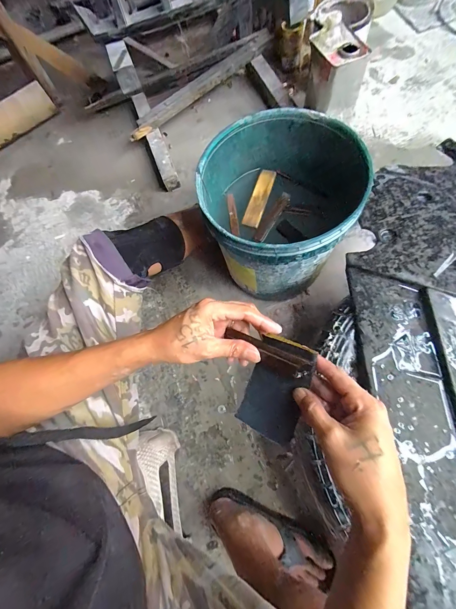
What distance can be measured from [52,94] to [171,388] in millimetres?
1269

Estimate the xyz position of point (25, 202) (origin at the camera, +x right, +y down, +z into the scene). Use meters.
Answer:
(-0.722, -0.363, 0.995)

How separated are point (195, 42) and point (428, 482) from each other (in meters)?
1.530

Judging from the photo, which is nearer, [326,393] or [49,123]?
[326,393]

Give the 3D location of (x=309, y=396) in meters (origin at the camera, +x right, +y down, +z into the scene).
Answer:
(0.087, 0.097, 0.294)

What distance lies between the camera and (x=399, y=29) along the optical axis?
1.040 meters

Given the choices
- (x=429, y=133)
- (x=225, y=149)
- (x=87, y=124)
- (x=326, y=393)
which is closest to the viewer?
(x=326, y=393)

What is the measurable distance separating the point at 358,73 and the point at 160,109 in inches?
23.71

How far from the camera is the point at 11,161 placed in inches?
40.38

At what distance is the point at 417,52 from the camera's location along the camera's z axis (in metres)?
1.003

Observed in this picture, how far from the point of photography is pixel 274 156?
0.626 m

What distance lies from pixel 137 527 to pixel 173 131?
1.125 metres

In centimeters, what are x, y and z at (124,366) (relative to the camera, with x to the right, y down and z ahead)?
(-12.4, 7.5, 33.6)

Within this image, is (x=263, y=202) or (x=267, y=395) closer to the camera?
(x=267, y=395)

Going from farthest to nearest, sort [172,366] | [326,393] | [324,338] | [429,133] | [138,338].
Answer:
1. [429,133]
2. [172,366]
3. [324,338]
4. [138,338]
5. [326,393]

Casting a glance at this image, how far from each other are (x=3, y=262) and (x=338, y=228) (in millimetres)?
1018

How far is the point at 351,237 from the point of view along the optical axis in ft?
2.584

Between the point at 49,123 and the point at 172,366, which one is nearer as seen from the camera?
the point at 172,366

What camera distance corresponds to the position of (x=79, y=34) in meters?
1.252

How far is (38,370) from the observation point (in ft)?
1.078

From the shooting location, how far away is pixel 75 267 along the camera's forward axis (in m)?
0.478

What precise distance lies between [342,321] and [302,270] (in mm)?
132

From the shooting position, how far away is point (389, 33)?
1032mm
